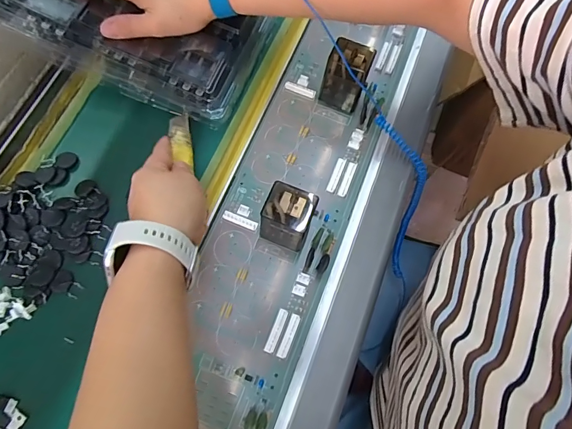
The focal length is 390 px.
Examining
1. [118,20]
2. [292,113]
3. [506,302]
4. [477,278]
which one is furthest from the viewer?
[292,113]

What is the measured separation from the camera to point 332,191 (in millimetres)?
400

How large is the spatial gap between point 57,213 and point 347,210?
0.916ft

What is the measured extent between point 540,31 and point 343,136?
20.0 centimetres

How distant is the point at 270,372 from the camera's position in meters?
0.346

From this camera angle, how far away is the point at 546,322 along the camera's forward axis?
8.04 inches

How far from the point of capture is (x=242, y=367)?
34.8 cm

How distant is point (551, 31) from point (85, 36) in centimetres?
38.0

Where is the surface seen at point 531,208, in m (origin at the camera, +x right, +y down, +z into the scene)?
(0.153, -0.004, 0.244)

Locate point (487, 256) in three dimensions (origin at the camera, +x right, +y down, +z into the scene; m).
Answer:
(0.131, 0.027, 0.254)

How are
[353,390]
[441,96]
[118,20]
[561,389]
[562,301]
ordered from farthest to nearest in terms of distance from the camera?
1. [353,390]
2. [441,96]
3. [118,20]
4. [562,301]
5. [561,389]

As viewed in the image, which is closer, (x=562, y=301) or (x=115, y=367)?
(x=562, y=301)

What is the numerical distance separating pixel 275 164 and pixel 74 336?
9.64 inches

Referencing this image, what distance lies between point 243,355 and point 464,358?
197mm

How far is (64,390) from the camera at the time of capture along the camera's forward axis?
1.078ft

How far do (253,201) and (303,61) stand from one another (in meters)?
0.180

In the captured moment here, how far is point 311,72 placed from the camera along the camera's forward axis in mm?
444

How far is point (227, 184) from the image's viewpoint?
1.306 feet

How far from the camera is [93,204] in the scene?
0.370 m

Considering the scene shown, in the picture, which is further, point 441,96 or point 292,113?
point 441,96

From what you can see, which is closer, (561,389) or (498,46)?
(561,389)

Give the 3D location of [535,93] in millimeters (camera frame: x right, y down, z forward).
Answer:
(183, -89, 286)

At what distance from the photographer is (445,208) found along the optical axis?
0.922m
